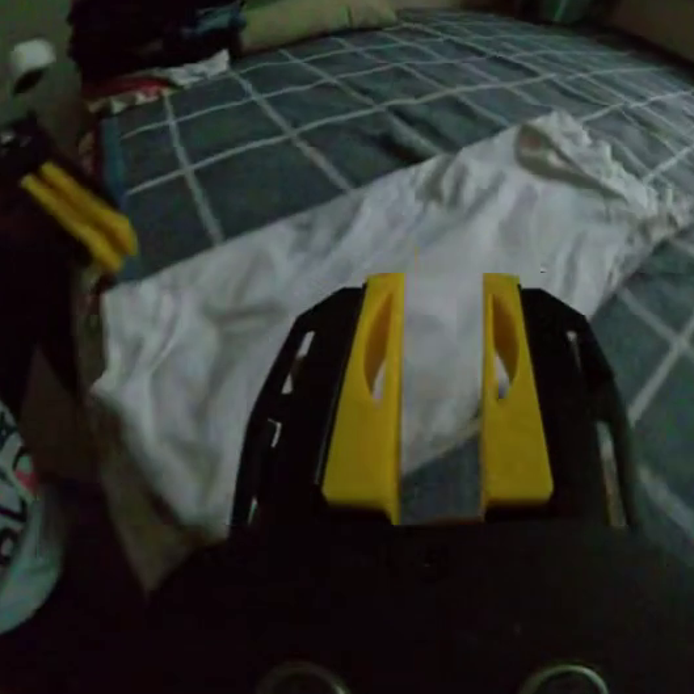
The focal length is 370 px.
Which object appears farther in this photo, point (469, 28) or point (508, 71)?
point (469, 28)

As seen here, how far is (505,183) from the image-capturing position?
40.3cm

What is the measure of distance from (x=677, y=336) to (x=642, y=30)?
6.241 feet

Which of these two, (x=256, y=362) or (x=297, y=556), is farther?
(x=256, y=362)

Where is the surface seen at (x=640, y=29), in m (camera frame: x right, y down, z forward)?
(1.296, -1.511, 0.932)

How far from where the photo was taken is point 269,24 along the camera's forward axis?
29.47 inches

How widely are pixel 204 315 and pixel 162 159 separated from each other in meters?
0.338

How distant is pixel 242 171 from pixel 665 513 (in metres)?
0.596

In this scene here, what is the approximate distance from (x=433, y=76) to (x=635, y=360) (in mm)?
703

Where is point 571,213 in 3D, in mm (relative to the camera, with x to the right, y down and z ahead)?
(268, -161, 372)

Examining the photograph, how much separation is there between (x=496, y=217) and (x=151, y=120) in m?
0.666

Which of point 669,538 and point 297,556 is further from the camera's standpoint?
point 669,538

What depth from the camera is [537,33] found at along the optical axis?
0.958 metres

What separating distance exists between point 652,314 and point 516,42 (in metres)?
1.121

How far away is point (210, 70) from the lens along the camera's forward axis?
0.703m

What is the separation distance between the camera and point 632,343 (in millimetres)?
287

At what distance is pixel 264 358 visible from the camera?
0.310m

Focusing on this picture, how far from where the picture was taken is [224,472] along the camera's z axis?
0.872 feet

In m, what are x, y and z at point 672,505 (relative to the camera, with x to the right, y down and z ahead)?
(0.241, 0.142, 0.205)

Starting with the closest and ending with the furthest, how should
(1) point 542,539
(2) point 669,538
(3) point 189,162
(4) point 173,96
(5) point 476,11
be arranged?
(1) point 542,539 → (2) point 669,538 → (3) point 189,162 → (4) point 173,96 → (5) point 476,11

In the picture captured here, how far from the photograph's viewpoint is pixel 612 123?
20.65 inches

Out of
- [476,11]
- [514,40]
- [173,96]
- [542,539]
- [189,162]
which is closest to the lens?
[542,539]

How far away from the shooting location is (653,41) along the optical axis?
36.05 inches
